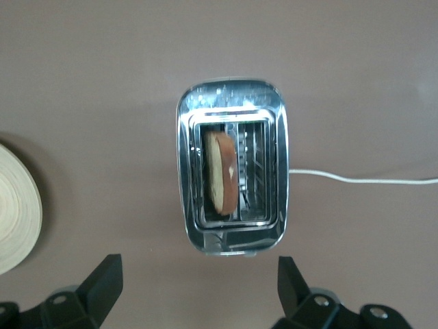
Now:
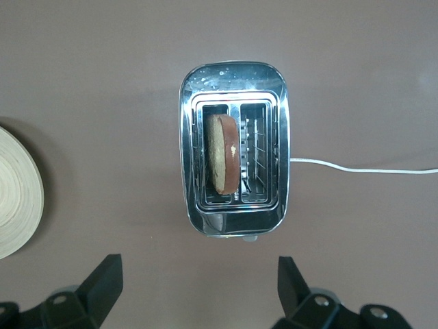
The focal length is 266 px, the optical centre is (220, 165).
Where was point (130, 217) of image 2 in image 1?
[129, 230]
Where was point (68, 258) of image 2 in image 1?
[68, 272]
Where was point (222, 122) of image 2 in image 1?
[220, 142]
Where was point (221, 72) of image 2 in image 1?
[218, 91]
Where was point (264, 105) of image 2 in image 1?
[262, 122]
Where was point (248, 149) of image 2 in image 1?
[246, 163]
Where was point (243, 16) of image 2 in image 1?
[241, 27]
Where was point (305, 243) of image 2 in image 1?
[305, 254]
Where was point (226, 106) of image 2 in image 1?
[223, 124]
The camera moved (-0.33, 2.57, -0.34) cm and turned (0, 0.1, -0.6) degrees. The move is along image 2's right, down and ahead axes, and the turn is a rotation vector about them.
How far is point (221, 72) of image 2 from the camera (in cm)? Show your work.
Same point in image 1: (218, 91)
Lens distortion: small
With the camera's turn undone = (218, 91) rotated by (0, -0.1, 0.6) degrees = (218, 91)
Parallax in y = 91 - 72 = 19 px
Pixels from centre = 91 - 165 = -74 px
Depth = (focal length * move down - pixels from centre * move ahead) / parallax = (266 * 2.57 - (-74) * (-0.34)) / 19 = (683.62 - 25.16) / 19 = 658.46 / 19 = 34.7 cm
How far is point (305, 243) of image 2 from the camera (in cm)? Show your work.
Same point in image 1: (305, 254)
Lens distortion: small
With the camera's turn undone = (305, 254) rotated by (0, -0.1, 0.6) degrees = (304, 255)
Parallax in y = 255 - 243 = 12 px
Pixels from centre = 255 - 165 = 90 px
Depth = (focal length * move down - pixels from centre * move ahead) / parallax = (266 * 2.57 - 90 * (-0.34)) / 12 = (683.62 - (-30.6)) / 12 = 714.22 / 12 = 59.5 cm
